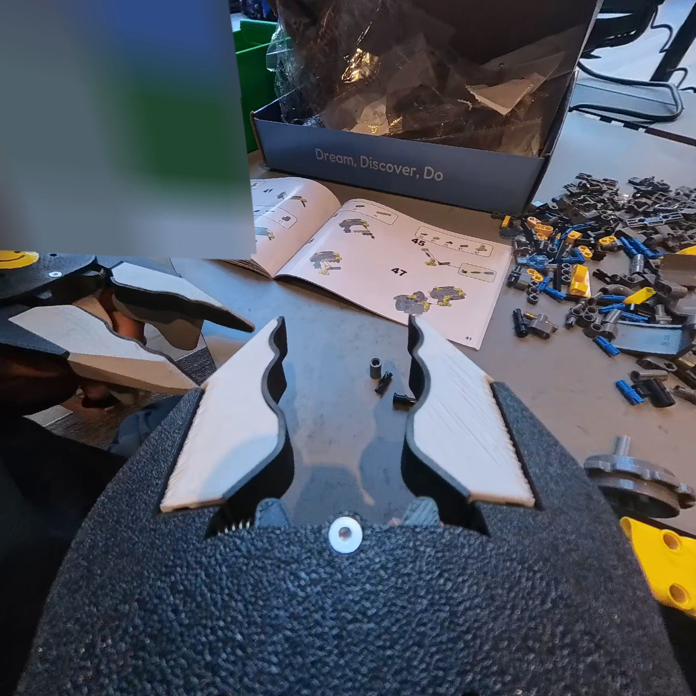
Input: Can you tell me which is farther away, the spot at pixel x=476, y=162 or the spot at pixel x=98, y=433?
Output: the spot at pixel x=98, y=433
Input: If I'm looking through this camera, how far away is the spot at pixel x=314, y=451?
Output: 17.4 cm
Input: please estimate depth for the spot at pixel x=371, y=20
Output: 28.9 cm
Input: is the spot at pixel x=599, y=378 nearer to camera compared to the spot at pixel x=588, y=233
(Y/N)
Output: Y
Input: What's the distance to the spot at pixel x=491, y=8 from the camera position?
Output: 28.0 cm
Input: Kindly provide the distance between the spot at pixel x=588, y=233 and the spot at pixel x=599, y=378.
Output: 15.1 cm
